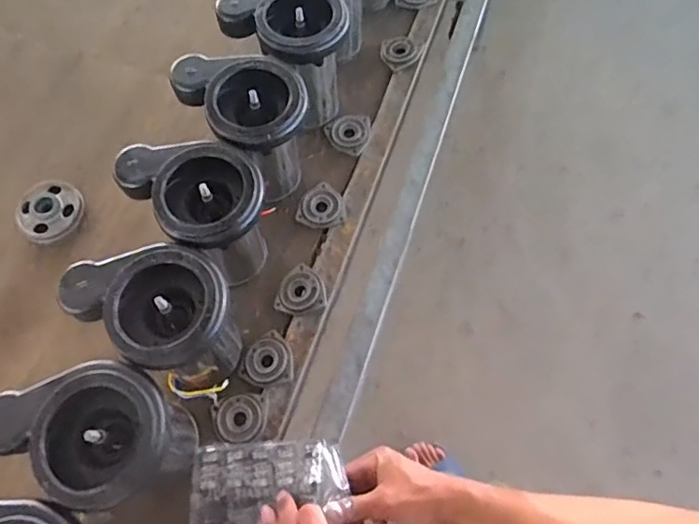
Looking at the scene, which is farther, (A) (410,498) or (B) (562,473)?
(B) (562,473)

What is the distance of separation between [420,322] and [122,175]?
1.119m

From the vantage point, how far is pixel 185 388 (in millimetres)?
687

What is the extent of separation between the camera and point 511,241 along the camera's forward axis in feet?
5.529

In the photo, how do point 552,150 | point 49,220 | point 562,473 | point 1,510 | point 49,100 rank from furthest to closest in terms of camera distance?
point 552,150, point 562,473, point 49,100, point 49,220, point 1,510

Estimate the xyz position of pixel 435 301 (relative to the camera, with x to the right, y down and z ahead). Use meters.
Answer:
(0.242, 0.109, 1.620)

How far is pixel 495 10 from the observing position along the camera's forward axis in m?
2.206

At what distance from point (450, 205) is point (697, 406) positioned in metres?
0.861

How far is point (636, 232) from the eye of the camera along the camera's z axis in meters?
1.727

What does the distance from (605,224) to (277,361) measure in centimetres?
141.6

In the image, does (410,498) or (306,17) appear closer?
(410,498)

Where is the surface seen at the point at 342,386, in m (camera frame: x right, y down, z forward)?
(-0.009, 0.151, 0.699)

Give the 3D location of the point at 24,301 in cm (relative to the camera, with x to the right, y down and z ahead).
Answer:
(-44.0, 5.3, 73.8)

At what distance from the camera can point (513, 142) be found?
1863 millimetres

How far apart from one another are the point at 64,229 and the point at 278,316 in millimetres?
329

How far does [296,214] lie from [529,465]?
44.44 inches

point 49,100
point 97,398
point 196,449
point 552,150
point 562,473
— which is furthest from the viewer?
point 552,150

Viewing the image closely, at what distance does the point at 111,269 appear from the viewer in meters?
0.551

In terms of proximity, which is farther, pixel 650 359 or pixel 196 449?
pixel 650 359

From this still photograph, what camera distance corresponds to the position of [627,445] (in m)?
1.596

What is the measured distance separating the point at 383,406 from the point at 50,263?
1.019 meters

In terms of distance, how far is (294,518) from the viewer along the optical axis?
54.1 cm

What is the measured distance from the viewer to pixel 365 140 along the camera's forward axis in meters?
0.816
